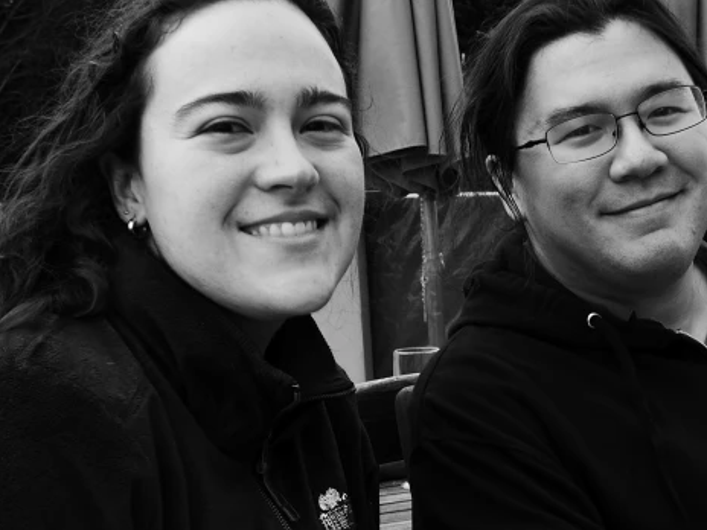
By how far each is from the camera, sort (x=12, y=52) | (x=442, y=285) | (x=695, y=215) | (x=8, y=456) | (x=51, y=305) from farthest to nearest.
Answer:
(x=12, y=52), (x=442, y=285), (x=695, y=215), (x=51, y=305), (x=8, y=456)

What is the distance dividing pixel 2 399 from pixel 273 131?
1.70ft

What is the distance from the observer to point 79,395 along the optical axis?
1.18 m

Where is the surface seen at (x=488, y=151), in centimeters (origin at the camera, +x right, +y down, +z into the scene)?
(25, -21, 194)

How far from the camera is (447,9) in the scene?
399 centimetres

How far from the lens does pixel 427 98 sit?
3.87 meters

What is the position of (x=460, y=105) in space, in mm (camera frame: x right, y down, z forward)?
(212, -314, 2042)

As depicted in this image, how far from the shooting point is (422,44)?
391 centimetres

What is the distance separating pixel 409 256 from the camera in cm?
531

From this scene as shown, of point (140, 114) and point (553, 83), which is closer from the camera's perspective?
point (140, 114)

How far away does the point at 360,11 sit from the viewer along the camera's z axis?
157 inches

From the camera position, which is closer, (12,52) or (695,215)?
(695,215)

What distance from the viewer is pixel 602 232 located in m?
1.73

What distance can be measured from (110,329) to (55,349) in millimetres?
108

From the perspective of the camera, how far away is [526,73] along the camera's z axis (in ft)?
6.00

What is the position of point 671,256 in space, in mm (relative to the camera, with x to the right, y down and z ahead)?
(539, -15, 1731)

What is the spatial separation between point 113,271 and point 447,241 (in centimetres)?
339

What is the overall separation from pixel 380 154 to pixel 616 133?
2.14 meters

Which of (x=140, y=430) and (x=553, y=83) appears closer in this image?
(x=140, y=430)

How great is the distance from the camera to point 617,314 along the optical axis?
1.84 meters

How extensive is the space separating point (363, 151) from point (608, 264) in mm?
543

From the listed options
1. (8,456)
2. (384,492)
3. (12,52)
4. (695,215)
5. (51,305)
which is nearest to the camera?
(8,456)

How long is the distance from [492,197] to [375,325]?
3.08 feet
